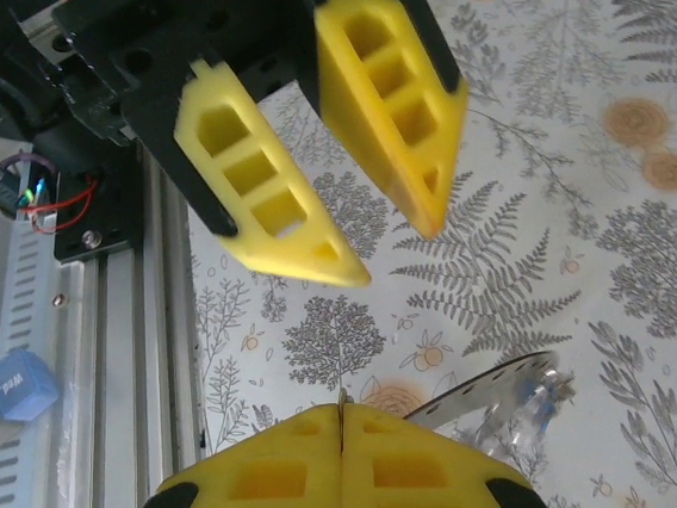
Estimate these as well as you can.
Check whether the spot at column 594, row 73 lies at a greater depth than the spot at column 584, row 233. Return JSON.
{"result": true}
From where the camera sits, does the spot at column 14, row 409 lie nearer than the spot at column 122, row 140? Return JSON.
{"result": false}
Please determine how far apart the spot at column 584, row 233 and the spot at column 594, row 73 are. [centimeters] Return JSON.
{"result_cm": 13.0}
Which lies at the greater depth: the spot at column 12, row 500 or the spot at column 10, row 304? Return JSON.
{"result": "spot at column 10, row 304"}
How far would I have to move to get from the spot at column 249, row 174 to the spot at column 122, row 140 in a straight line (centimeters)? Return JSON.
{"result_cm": 5.5}
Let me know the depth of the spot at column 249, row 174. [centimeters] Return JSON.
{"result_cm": 11.2}
